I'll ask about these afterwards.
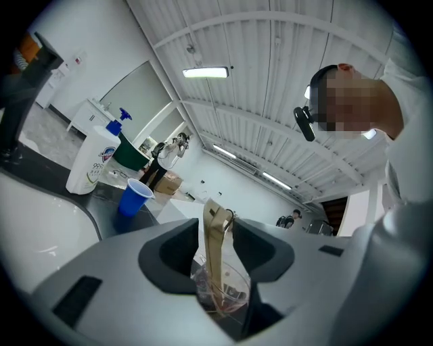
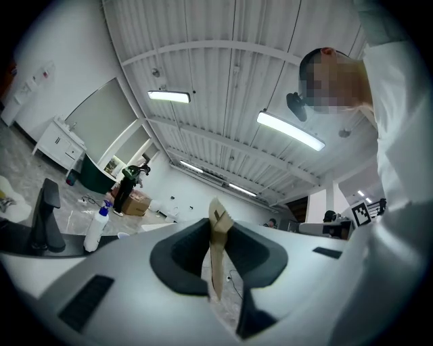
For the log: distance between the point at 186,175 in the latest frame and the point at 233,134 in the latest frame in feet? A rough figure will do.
12 ft
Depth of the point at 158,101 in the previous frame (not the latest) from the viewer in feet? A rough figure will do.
9 ft
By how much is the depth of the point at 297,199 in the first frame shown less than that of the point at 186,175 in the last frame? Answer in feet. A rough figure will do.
5 ft
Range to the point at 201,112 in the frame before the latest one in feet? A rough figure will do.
11 ft
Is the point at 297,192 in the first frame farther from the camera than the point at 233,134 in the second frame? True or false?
true
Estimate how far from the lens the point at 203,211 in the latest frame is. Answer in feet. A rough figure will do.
15 ft
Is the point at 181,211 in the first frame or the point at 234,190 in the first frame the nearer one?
the point at 181,211 in the first frame
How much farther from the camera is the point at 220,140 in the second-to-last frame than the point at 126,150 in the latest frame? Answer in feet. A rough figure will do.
4 ft
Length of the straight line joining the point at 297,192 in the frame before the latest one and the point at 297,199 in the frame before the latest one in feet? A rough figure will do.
2 ft
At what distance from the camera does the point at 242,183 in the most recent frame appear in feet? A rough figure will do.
13 ft
